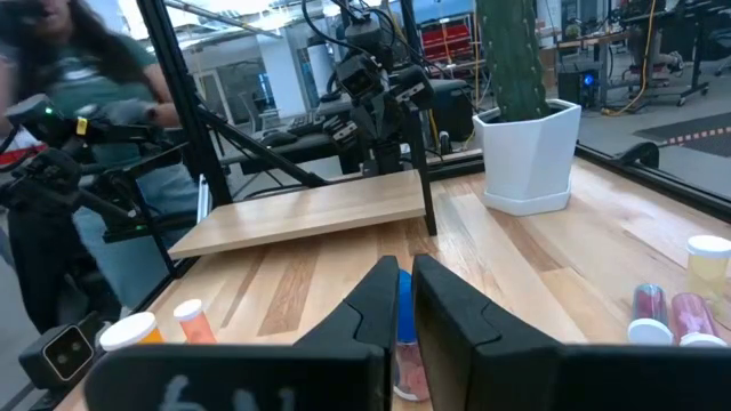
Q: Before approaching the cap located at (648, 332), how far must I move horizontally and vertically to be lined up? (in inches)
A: 8.0 to the right, 5.2 down
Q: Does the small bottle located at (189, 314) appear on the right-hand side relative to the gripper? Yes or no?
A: No.
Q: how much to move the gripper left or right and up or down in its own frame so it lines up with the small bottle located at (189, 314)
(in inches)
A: 7.5 to the left, 6.9 down
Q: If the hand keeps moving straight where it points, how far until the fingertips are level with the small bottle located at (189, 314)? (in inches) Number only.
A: 8.4
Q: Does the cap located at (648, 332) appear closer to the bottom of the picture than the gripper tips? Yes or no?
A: Yes.
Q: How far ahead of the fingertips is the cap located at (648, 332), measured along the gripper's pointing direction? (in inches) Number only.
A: 5.2
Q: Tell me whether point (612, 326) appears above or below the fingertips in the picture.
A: Below.
